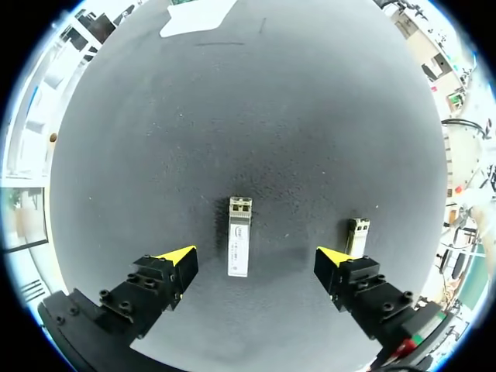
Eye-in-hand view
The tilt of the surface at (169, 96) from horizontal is 0 deg.
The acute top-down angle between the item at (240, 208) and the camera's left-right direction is 86 deg.
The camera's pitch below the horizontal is 88 deg.
